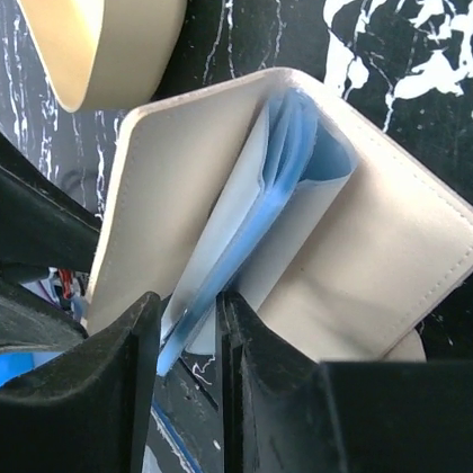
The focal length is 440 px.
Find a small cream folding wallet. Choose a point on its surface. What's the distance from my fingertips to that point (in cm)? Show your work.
Where the fingertips would meet: at (187, 298), depth ≈ 14.9 cm
Small cream folding wallet: at (364, 244), depth ≈ 13.4 cm
Forward = object depth − fingertip depth = 13.4 − 14.9 = -1.5 cm
Right of the fingertips ≈ 5.5 cm
Down from the fingertips ≈ -1.8 cm
Straight-line distance = √(forward² + right² + down²) = √((-1.5)² + 5.5² + (-1.8)²) = 6.0 cm
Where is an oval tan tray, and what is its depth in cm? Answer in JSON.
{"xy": [104, 30], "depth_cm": 17.6}
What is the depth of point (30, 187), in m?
0.152
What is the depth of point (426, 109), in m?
0.119
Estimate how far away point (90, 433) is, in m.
0.050
